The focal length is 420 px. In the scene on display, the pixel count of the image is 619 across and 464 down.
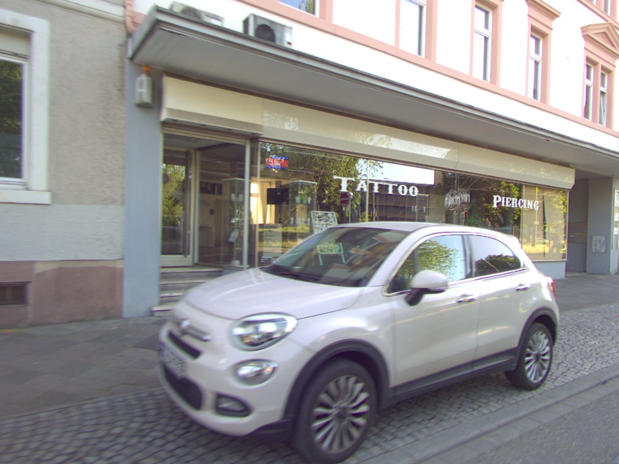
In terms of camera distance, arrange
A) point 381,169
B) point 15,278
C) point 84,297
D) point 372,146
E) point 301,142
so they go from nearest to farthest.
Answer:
point 15,278 < point 84,297 < point 301,142 < point 372,146 < point 381,169

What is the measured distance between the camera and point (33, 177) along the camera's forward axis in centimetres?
546

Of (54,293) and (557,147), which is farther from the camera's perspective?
(557,147)

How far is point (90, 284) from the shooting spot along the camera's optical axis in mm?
5812

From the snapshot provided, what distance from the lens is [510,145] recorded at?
37.9ft

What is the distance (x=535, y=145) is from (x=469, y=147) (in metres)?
2.30

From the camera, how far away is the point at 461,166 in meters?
10.5

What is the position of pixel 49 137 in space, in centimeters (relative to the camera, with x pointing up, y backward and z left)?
(120, -553, 344)

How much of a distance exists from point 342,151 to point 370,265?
5.36 metres

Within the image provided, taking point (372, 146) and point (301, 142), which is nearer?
point (301, 142)

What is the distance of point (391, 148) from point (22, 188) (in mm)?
6594

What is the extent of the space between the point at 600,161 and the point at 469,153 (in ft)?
20.7

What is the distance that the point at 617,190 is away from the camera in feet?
52.3

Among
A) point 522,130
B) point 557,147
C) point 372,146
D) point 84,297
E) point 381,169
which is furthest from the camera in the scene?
point 381,169

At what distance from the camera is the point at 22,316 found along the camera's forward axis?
5347mm

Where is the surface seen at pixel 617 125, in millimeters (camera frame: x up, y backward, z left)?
(3753, -15887, -11255)

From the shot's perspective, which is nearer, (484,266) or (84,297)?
(484,266)

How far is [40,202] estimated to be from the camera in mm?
5478

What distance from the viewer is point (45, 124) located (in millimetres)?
5503

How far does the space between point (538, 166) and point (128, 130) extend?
11049 millimetres

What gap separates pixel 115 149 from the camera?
6.00m

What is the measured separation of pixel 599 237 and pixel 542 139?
8.10 metres

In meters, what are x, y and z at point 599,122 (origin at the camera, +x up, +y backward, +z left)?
(3.67, -15.08, -10.10)
